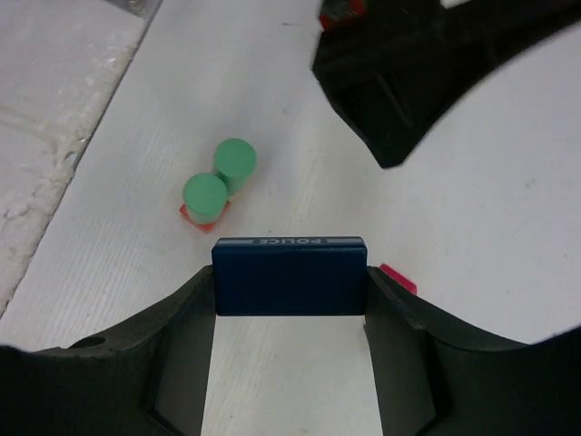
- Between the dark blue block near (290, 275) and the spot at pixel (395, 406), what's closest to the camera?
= spot at pixel (395, 406)
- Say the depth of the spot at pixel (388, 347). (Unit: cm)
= 10.8
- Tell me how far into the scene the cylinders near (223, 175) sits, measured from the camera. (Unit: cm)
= 24.6
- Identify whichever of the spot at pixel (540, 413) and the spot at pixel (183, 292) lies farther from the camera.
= spot at pixel (183, 292)
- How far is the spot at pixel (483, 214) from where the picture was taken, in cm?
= 41.0
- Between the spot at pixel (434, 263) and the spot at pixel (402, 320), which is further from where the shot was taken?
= spot at pixel (434, 263)
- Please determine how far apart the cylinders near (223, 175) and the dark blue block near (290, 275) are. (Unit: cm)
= 13.2
